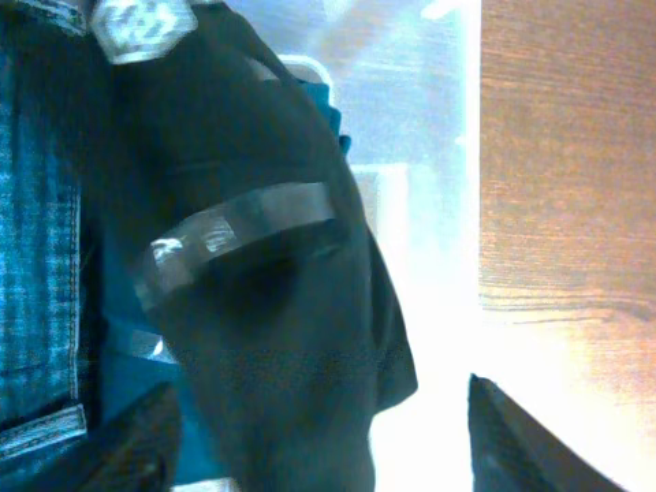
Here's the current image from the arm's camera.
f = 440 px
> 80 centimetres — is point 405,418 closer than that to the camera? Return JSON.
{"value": true}
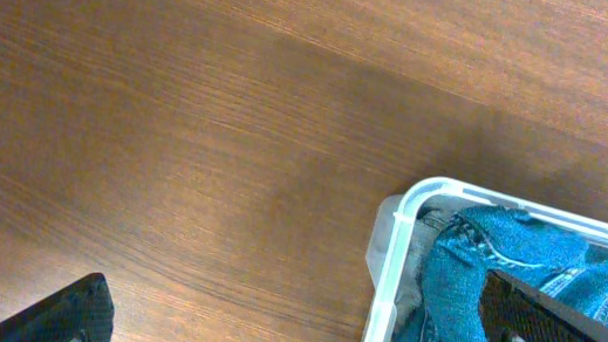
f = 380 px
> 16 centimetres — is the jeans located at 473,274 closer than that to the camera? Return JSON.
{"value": false}
